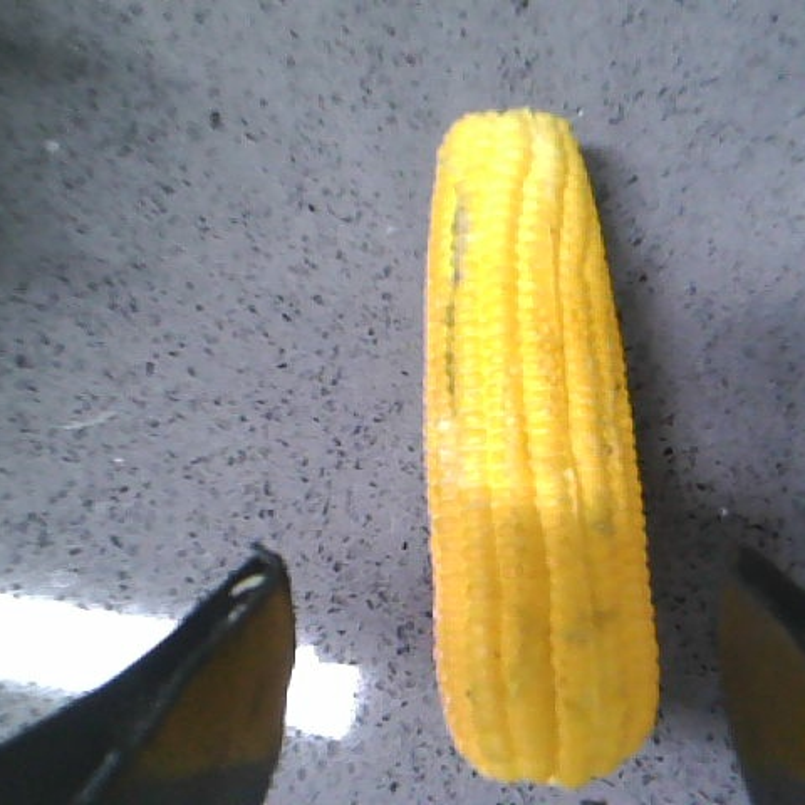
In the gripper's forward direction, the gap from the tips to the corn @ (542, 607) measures 4.6 centimetres.
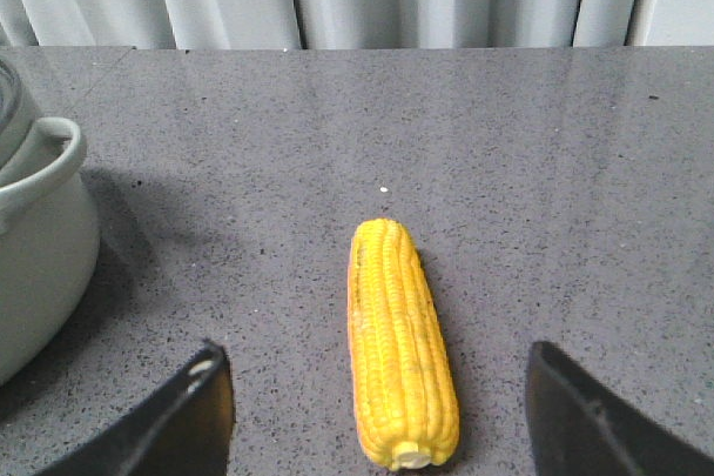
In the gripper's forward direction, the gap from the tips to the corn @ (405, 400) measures 12.0 centimetres.
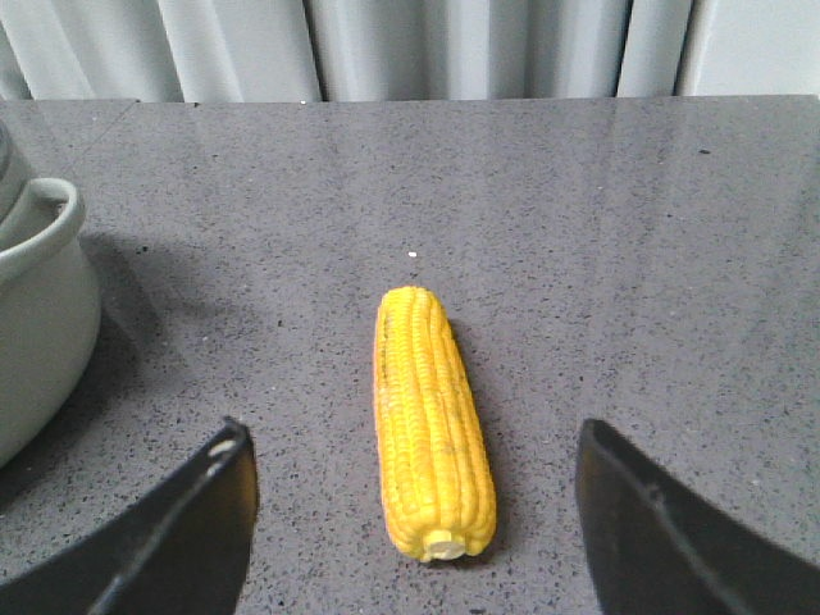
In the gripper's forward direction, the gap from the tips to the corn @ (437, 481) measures 12.0 centimetres.
